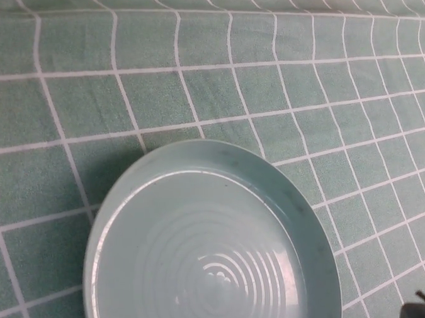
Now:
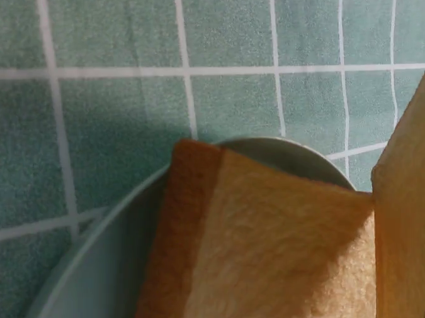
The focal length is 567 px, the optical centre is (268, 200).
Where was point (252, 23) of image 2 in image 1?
[165, 101]
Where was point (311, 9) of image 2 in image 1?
[206, 86]
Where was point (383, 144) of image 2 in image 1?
[293, 159]
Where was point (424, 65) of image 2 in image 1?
[315, 105]
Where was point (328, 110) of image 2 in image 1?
[237, 142]
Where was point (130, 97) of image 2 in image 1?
[97, 148]
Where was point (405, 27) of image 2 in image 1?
[289, 85]
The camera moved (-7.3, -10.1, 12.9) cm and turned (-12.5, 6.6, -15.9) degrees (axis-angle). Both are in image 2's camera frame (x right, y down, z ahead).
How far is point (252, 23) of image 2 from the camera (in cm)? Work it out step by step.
In image 1: (165, 101)
Lens distortion: small
With the camera's turn undone = (165, 101) rotated by (12.5, -6.6, 15.9) degrees = (139, -74)
Disparity in x = 139 - 252 = -113 px
Pixels from centre = 139 - 268 = -129 px
Depth = (focal length * move right - pixels from centre * move ahead) / disparity = (567 * (-7.3) - (-129) * 12.9) / (-113) = (-4139.1 - (-1664.1)) / (-113) = -2475 / (-113) = 21.9 cm
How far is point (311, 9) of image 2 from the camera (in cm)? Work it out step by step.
In image 1: (206, 86)
Lens distortion: small
With the camera's turn undone = (206, 86) rotated by (12.5, -6.6, 15.9) degrees = (187, -76)
Disparity in x = 187 - 311 = -124 px
Pixels from centre = 187 - 268 = -81 px
Depth = (focal length * move right - pixels from centre * move ahead) / disparity = (567 * (-7.3) - (-81) * 12.9) / (-124) = (-4139.1 - (-1044.9)) / (-124) = -3094.2 / (-124) = 25.0 cm
